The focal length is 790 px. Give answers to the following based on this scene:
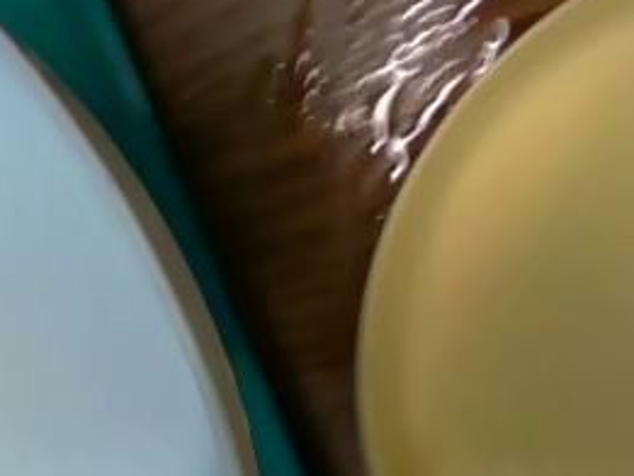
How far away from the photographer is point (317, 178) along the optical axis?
0.623ft

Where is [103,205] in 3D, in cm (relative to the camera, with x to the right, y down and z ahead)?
(-3.0, -0.4, 10.8)

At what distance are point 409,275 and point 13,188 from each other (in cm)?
9.6

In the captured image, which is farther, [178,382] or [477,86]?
[477,86]

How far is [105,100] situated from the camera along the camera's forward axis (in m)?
0.19

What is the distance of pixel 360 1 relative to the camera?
0.609 feet

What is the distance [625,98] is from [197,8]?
99 millimetres

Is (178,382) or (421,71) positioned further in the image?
(421,71)

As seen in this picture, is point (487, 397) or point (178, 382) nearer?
point (178, 382)

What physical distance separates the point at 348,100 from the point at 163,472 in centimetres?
10.4

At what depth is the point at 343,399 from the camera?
0.636 ft

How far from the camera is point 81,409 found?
116mm

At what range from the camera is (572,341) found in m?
0.18

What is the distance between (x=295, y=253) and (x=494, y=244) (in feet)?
0.15

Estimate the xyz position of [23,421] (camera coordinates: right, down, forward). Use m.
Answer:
(-0.047, 0.029, 0.120)

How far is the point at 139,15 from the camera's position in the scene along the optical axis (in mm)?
193

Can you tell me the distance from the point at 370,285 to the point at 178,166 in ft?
0.18

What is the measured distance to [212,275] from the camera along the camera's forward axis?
0.20m

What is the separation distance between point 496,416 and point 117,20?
5.20 inches

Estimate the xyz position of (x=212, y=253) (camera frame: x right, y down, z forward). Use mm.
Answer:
(-26, 4, 196)

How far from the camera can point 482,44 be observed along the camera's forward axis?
0.18 m
